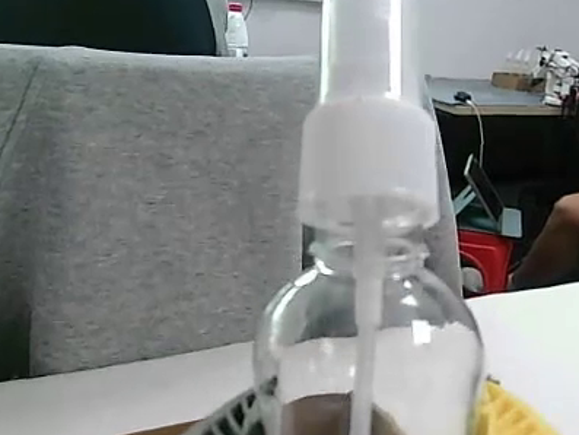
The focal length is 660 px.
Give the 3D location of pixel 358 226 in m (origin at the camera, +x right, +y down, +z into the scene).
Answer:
(0.011, 0.001, 0.103)

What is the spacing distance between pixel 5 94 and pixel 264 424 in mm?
368

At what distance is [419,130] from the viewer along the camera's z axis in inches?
4.08

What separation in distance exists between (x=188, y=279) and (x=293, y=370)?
0.395m

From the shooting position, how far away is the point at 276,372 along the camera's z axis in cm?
11.1

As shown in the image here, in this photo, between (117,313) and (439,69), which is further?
(439,69)

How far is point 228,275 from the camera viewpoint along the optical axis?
0.511m

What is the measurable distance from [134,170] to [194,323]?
12.7cm

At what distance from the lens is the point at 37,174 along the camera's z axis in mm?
441

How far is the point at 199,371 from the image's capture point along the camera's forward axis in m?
0.471

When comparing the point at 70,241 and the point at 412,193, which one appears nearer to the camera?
the point at 412,193

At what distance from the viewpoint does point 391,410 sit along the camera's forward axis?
101 millimetres

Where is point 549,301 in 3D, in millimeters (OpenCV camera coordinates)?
(229, 74, 561)

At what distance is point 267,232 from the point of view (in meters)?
0.515

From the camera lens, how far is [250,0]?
7.288 ft

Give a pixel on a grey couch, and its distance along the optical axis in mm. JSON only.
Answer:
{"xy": [63, 203], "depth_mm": 451}

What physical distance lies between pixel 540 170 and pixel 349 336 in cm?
208.5

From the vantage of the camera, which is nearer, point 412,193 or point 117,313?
point 412,193
